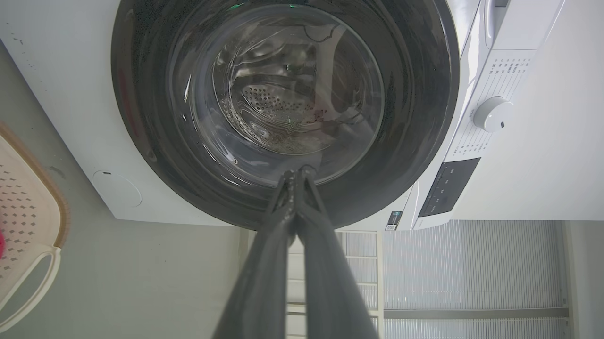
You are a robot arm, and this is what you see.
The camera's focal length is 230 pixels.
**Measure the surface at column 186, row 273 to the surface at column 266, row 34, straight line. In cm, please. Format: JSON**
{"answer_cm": 100.8}

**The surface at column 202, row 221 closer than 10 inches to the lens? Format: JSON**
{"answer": false}

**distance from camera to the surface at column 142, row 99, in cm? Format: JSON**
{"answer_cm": 33.6}

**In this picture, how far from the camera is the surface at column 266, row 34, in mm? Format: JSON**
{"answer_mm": 338}

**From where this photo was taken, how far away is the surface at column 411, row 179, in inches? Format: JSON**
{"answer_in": 15.0}

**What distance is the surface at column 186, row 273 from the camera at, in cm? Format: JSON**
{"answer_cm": 96.1}

